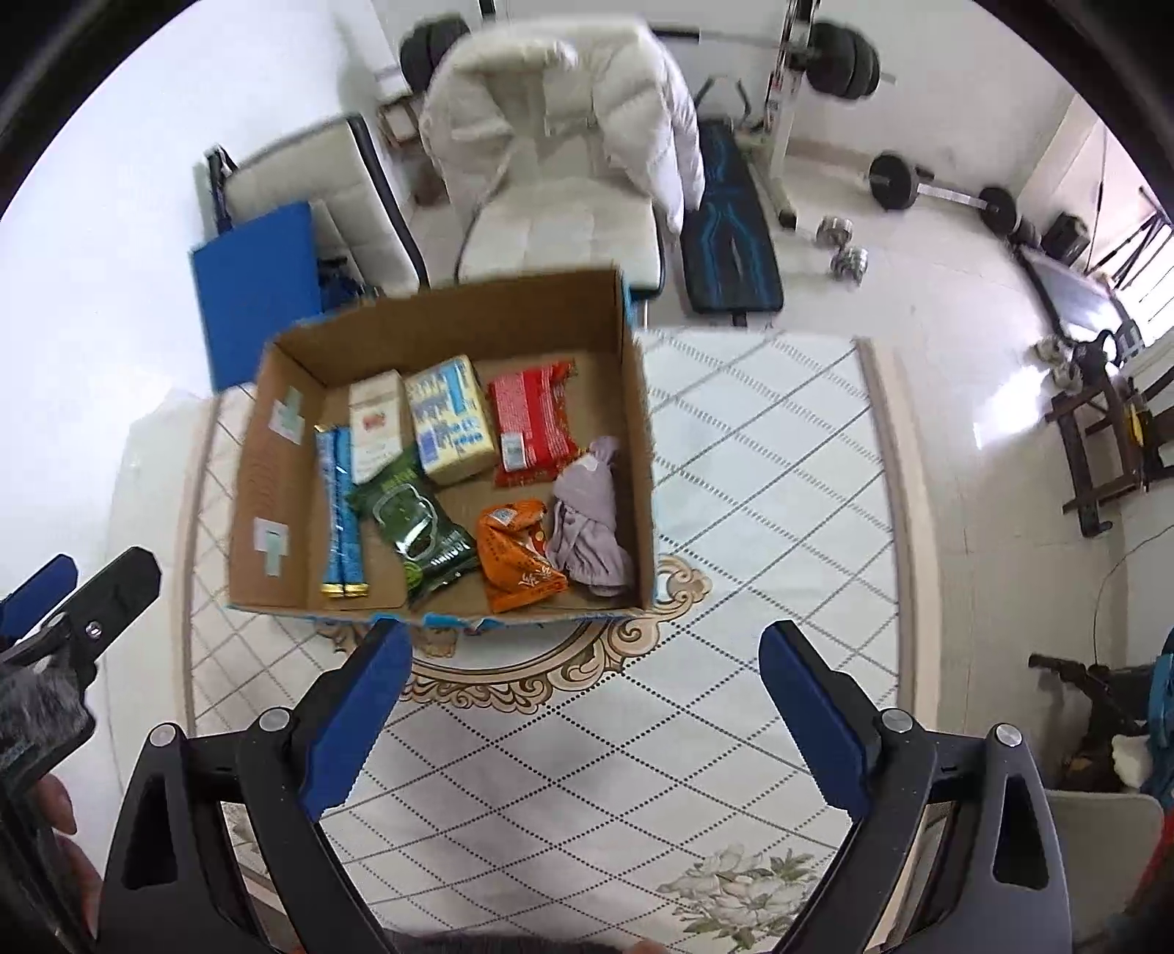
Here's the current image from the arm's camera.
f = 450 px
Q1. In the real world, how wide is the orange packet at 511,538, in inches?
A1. It measures about 2.0 inches.

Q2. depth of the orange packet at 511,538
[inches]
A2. 12.8 inches, roughly.

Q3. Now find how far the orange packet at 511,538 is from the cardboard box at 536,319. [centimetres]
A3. Approximately 18.6 centimetres.

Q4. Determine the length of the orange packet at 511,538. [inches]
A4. close to 2.9 inches

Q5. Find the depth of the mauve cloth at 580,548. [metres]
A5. The depth is 0.319 metres.

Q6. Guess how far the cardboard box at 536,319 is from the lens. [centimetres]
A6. Estimated at 36.6 centimetres.

